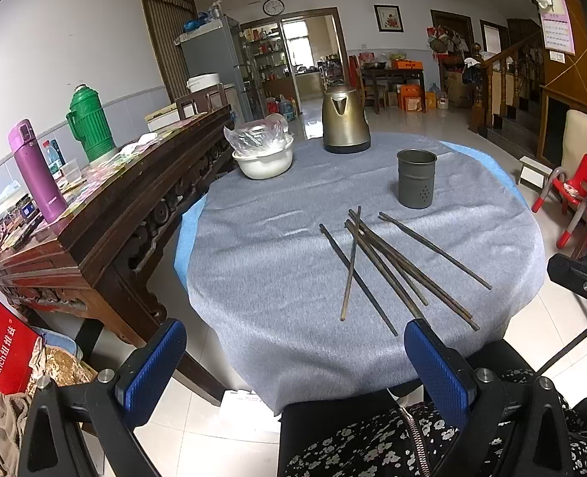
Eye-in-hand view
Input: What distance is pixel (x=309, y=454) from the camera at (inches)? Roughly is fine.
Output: roughly 9 in
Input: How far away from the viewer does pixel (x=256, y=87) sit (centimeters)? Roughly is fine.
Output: roughly 322 cm
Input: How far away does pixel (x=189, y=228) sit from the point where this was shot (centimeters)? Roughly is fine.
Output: roughly 56 cm
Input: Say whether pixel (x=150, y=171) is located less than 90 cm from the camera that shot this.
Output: yes
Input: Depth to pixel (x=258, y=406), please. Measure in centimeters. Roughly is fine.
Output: roughly 78 cm
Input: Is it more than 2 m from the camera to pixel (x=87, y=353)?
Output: no
